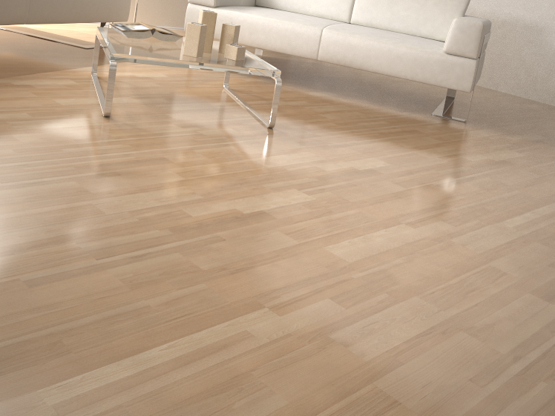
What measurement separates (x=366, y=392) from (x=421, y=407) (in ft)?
0.31

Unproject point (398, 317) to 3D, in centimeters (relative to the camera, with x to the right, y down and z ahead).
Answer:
(26, 23, 143)

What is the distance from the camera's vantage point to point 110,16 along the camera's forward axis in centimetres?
376

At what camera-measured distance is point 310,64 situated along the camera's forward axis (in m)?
4.84

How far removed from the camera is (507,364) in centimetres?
132

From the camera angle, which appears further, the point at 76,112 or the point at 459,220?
the point at 76,112

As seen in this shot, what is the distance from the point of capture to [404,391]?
3.92 feet

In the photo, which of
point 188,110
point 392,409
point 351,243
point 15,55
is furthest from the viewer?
point 15,55

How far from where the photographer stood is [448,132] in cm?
328

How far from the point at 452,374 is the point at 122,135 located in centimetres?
149

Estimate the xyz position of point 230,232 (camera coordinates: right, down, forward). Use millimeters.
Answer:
(-119, 58, 1700)

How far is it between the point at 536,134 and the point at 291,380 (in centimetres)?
292

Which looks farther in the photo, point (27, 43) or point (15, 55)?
point (27, 43)

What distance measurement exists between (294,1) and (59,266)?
10.6 ft

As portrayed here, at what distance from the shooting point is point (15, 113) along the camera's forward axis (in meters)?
2.38

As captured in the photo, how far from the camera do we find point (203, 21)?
278 centimetres

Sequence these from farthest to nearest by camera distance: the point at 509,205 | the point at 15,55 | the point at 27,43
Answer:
the point at 27,43 > the point at 15,55 > the point at 509,205

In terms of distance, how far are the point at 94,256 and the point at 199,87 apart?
6.56 ft

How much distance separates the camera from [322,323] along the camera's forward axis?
4.46 ft

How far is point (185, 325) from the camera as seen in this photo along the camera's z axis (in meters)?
1.28

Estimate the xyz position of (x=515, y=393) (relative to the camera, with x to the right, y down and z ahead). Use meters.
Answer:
(0.43, 0.33, 1.24)

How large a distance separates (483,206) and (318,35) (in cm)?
177

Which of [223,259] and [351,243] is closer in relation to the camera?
[223,259]
